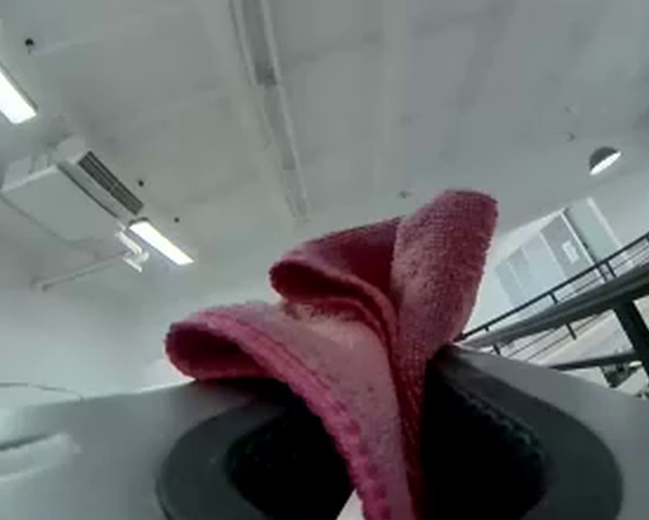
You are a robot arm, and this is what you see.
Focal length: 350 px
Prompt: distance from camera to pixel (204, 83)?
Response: About 101.6in.

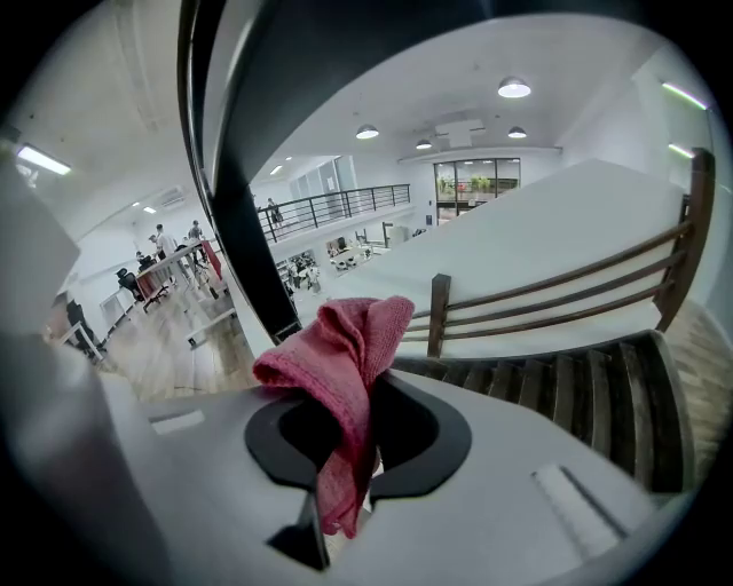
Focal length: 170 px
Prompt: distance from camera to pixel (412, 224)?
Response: About 288.6in.

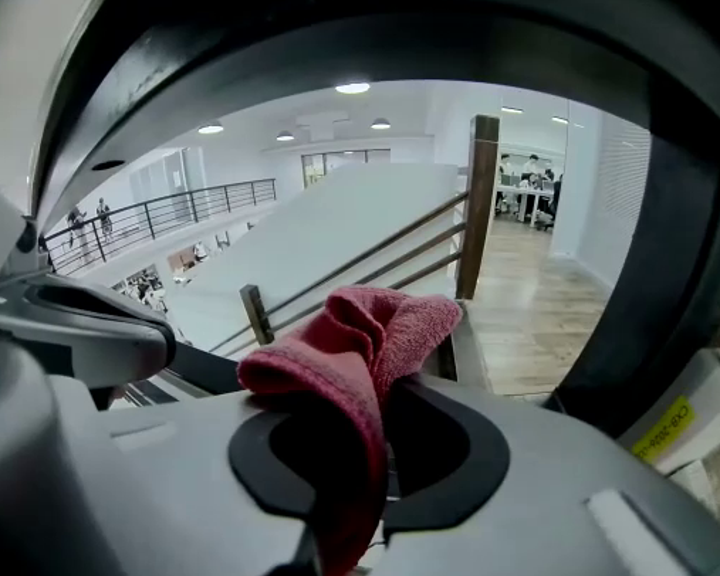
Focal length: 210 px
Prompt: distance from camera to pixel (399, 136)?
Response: About 212.1in.

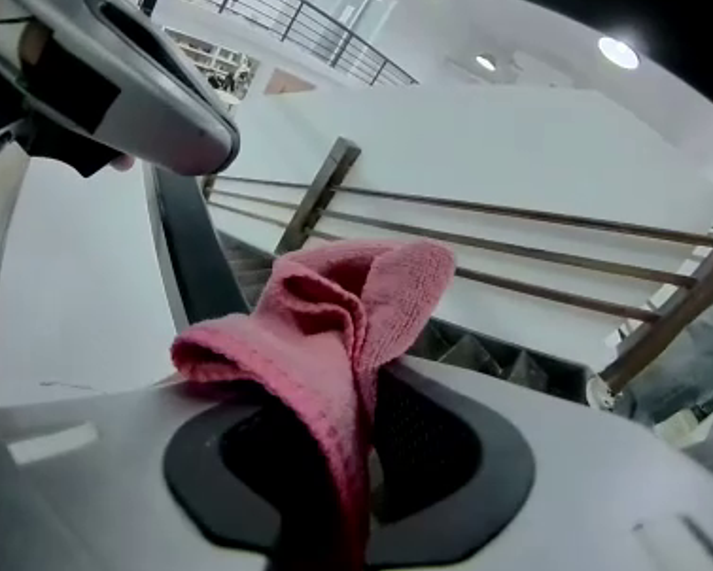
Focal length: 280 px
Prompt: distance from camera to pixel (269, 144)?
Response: About 94.6in.

